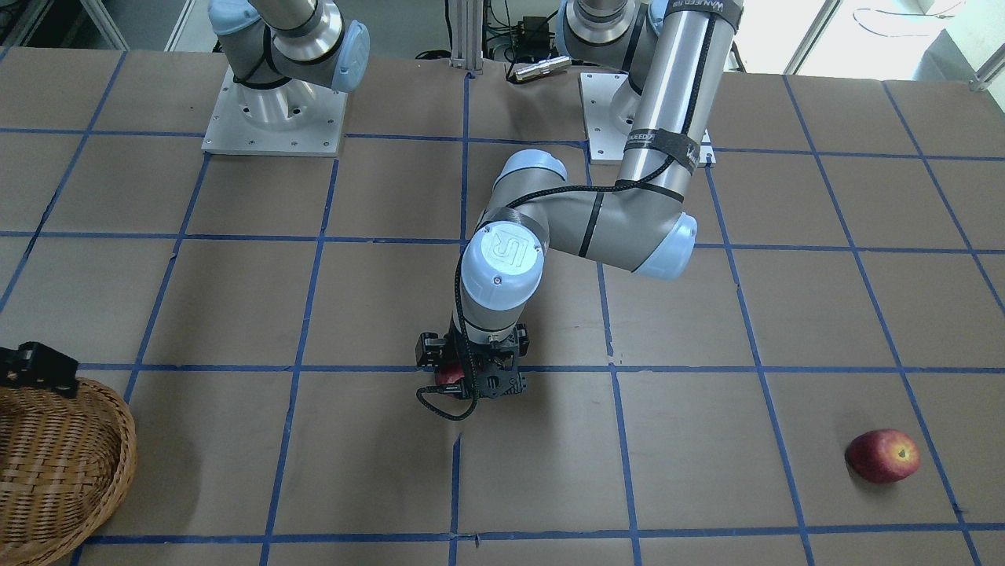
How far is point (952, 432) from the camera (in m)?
0.834
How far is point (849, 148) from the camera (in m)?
1.134
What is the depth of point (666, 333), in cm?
89.9
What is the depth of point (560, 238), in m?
0.581
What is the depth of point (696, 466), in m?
0.796
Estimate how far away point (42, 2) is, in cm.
233.8
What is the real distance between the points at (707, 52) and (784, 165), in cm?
64.9
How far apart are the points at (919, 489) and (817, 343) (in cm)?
24.4
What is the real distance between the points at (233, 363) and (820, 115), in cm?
124.2
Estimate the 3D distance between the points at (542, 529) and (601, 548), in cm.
8.2
